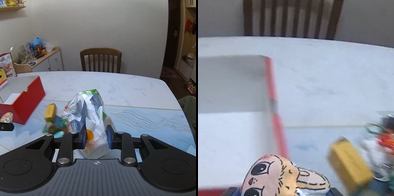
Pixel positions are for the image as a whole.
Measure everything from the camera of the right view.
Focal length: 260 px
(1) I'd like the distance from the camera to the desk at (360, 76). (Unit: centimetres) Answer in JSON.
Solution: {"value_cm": 56.2}
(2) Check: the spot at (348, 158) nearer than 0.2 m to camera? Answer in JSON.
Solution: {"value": false}
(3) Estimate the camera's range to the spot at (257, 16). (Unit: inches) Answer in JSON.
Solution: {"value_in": 45.7}
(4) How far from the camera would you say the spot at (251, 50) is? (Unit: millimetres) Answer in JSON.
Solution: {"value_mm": 588}
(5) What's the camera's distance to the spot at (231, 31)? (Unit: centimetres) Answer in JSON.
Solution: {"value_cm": 127.3}
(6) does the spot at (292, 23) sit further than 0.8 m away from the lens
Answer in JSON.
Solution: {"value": true}
